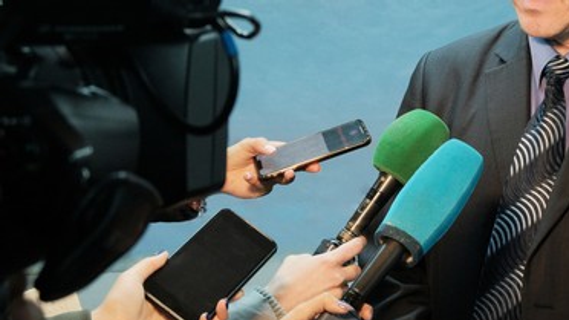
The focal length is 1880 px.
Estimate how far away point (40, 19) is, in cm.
158.1
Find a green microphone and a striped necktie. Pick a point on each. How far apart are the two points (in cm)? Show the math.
Green microphone: pixel (393, 167), depth ≈ 198.5 cm
Striped necktie: pixel (514, 242), depth ≈ 212.6 cm
Offset in the image plane ≈ 15.5 cm
Depth offset = 212.6 - 198.5 = 14.1 cm
Distance = √(offset in the image plane² + depth offset²) = √(15.5² + 14.1²) = 21.0 cm
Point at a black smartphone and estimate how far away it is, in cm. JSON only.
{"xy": [208, 268], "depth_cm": 204.6}
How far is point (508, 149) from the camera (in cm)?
214.7
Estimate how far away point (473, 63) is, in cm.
223.4
